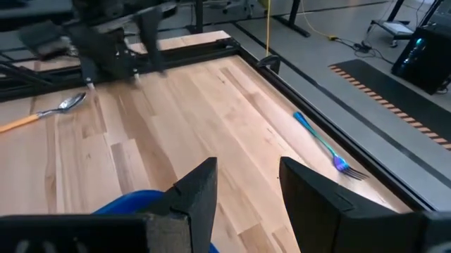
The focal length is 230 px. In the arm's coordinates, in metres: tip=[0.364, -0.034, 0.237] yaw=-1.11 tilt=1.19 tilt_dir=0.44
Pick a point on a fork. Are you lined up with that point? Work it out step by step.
Fork: pixel (342, 166)
Spot straight below the gripper: below the image
Gap right in the image ~ 0.211 m
Gap up in the image ~ 0.197 m
Image right, in the arm's axes = (cos(yaw), sin(yaw)) = (cos(-1.11), sin(-1.11)) = (0.445, -0.896)
Image up, in the arm's axes = (-sin(yaw), cos(yaw)) = (0.896, 0.445)
Move = gap right * image right + gap up * image up = 0.211 * (0.445, -0.896) + 0.197 * (0.896, 0.445) = (0.270, -0.101) m
Goal = tip + move = (0.364, -0.034) + (0.270, -0.101) = (0.634, -0.135) m
Distance to move = sqrt(0.270**2 + (-0.101)**2) = 0.288 m
Lined up (within 0.02 m)? 0.288 >= 0.02, so no
